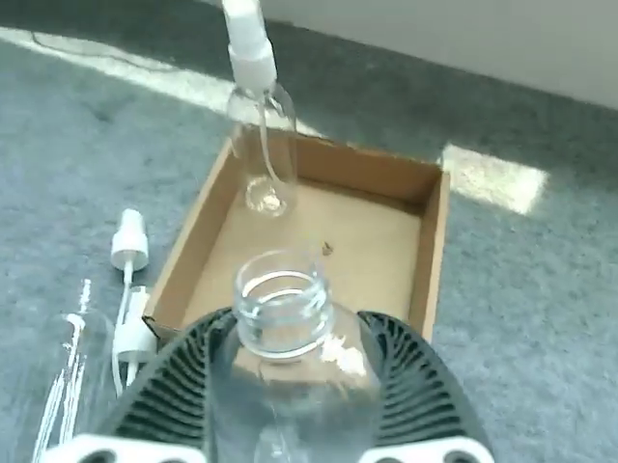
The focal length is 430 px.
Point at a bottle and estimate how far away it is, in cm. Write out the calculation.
Position in the image: (296, 366)
Edge pixels: (213, 356), (380, 356)
Size in the image = 380 - 213 = 167 px
Real size ≈ 3.9 cm
Depth = focal length * real size / size in the image = 430 * 3.9 / 167 = 10.0 cm
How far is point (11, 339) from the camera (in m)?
0.262
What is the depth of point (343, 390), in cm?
9.6
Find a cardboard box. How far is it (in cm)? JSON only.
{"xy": [372, 206], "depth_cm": 32.4}
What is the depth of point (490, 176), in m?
0.347
